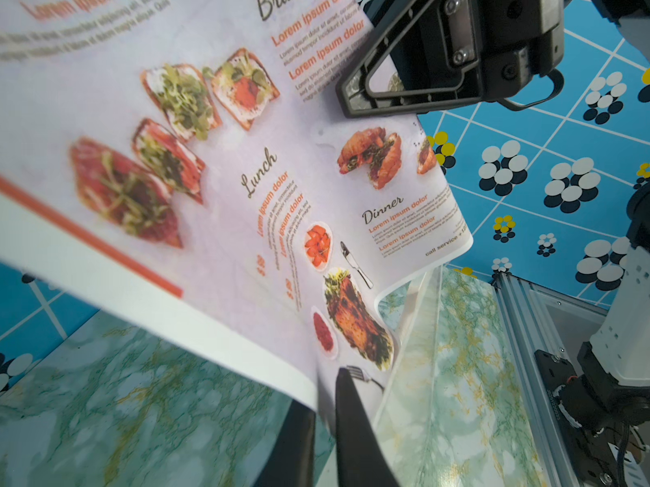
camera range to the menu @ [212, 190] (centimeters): 8.9
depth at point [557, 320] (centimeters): 66.5
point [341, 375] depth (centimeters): 9.1
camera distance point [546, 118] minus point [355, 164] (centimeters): 38.7
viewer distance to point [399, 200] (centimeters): 15.3
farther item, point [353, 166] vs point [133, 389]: point [133, 389]
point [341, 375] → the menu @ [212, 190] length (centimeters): 7.1
